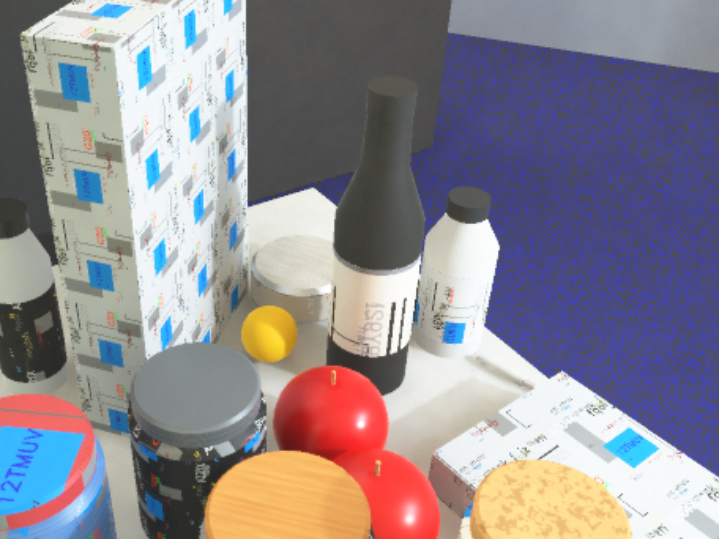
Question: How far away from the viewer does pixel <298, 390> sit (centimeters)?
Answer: The estimated depth of pixel <298, 390> from the camera is 53.7 centimeters.

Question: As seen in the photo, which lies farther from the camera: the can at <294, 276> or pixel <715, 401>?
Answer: Of the can at <294, 276> and pixel <715, 401>, the camera is farther from pixel <715, 401>.

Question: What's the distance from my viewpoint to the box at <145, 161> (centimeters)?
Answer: Along the camera's viewing axis, the box at <145, 161> is 46.9 centimeters out.

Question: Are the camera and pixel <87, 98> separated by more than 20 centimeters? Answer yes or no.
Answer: Yes.

